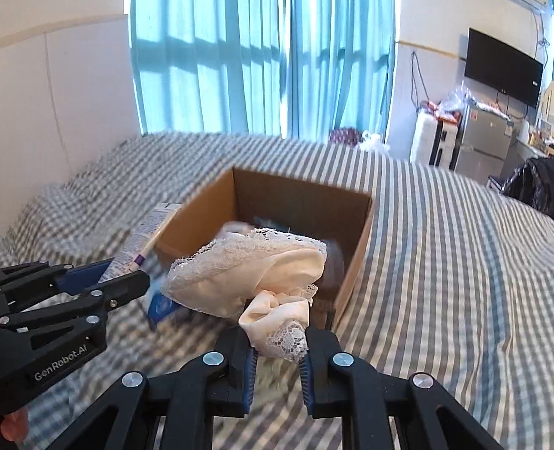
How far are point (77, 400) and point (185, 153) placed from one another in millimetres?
644

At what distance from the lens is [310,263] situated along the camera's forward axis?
116mm

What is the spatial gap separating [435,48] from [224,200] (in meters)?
2.15

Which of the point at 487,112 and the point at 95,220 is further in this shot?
the point at 487,112

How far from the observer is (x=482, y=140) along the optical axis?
136.7cm

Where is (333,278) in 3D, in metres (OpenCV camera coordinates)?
(0.069, 0.064, 0.311)

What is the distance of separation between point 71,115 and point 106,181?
0.904ft

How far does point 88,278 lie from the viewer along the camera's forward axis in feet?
0.50

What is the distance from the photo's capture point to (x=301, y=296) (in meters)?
0.10

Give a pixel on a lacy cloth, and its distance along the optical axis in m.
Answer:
(251, 270), 0.111 m

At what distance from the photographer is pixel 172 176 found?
0.60 m

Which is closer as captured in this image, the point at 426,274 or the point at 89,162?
the point at 426,274

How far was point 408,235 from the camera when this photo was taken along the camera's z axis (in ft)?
1.33

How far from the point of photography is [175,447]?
39 mm

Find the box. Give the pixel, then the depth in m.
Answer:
[357,252], 0.255 m

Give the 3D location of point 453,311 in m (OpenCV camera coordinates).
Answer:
(0.235, 0.111, 0.283)

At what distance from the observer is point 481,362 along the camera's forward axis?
0.22 m

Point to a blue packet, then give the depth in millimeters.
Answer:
(162, 308), 309 millimeters

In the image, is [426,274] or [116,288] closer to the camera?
[116,288]

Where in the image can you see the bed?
(470, 274)

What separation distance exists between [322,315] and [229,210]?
0.846ft
